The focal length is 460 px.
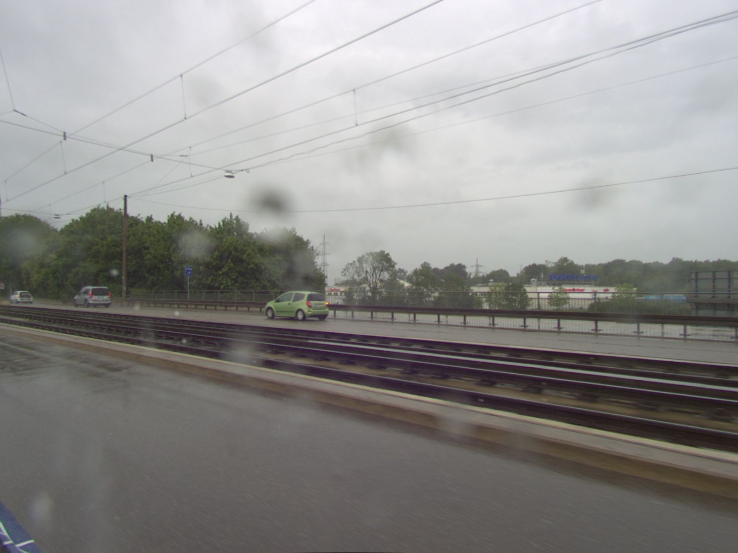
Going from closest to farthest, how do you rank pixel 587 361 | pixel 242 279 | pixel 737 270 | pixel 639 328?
pixel 587 361 < pixel 639 328 < pixel 737 270 < pixel 242 279

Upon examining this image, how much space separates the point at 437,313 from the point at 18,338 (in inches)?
620

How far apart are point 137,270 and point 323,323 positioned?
3883cm

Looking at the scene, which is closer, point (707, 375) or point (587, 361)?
point (707, 375)

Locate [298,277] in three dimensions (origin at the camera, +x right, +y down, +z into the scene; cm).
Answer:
(-1050, 14, 6811)

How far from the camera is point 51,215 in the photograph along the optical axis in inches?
1656

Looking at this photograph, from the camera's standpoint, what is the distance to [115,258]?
2336 inches

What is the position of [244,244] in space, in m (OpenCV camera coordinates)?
(-13.97, -3.52, 50.90)

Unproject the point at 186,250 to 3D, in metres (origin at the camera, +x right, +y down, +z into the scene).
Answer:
(-17.95, -2.47, 44.53)

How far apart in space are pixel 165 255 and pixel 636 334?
44.3 metres

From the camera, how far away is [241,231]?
52.9 metres

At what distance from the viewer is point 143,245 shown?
5188 centimetres

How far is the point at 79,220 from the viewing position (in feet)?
205

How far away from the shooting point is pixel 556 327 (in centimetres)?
1810

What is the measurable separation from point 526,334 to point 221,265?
34.7 m

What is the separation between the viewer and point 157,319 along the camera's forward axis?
66.2 ft

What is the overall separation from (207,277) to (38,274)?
48.2 meters

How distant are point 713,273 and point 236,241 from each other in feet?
134

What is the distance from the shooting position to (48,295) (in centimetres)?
7032

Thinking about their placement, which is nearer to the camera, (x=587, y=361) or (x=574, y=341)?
(x=587, y=361)

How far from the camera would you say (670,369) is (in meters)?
8.17

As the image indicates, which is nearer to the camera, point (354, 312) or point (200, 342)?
point (200, 342)

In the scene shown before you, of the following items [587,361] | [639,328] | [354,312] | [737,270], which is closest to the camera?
[587,361]
